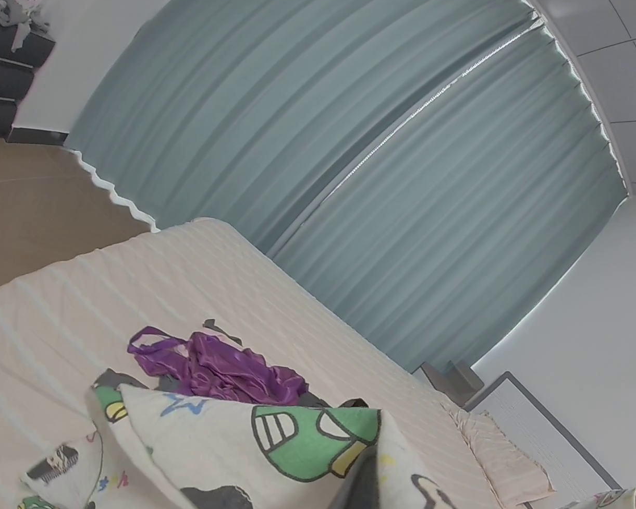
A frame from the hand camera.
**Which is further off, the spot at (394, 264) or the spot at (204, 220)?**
the spot at (394, 264)

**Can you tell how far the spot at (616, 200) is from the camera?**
4.8 feet

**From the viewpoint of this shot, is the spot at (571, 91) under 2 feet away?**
no

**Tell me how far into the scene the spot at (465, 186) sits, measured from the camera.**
5.0 feet

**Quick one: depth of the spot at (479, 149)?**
4.8 feet

